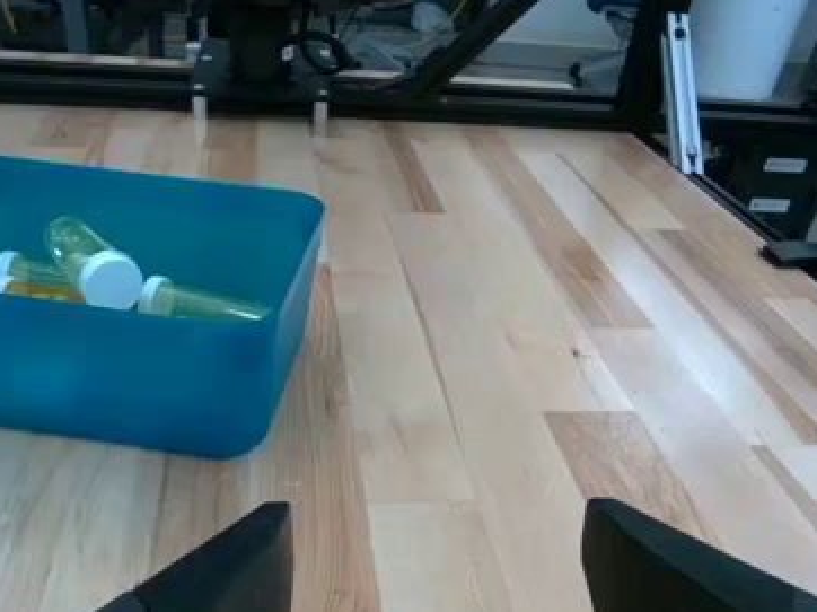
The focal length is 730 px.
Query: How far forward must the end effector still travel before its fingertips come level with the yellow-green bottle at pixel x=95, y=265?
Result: 21.1 cm
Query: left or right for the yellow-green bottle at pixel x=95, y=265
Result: left
